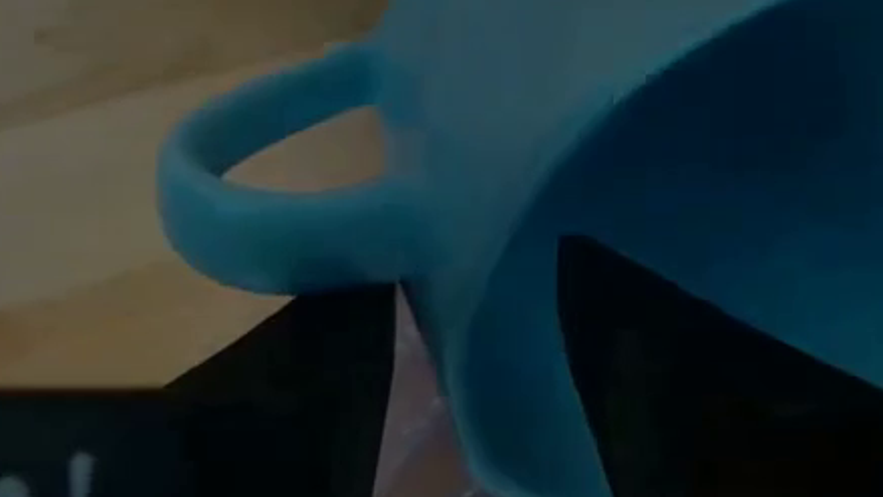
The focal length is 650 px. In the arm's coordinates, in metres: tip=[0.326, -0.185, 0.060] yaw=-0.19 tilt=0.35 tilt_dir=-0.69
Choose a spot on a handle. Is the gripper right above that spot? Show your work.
Handle: pixel (270, 240)
Going straight down, the gripper lands at: (383, 100)
Error right in the image ≈ -0.034 m
Error up in the image ≈ 0.023 m (measured in the arm's xy plane; from this camera angle, the point appears below the landing spot)
Image right, in the arm's axes = (cos(yaw), sin(yaw)) = (cos(-0.19), sin(-0.19)) = (0.982, -0.189)
Image up, in the arm's axes = (-sin(yaw), cos(yaw)) = (0.189, 0.982)
Move = error right · image right + error up · image up = -0.034 · (0.982, -0.189) + 0.023 · (0.189, 0.982) = (-0.029, 0.029) m
Target = tip + move = (0.326, -0.185) + (-0.029, 0.029) = (0.297, -0.156) m
Distance to move = √((-0.029)² + 0.029²) = 0.041 m
Lined up (within 0.02 m)? 0.041 ≥ 0.02, so no
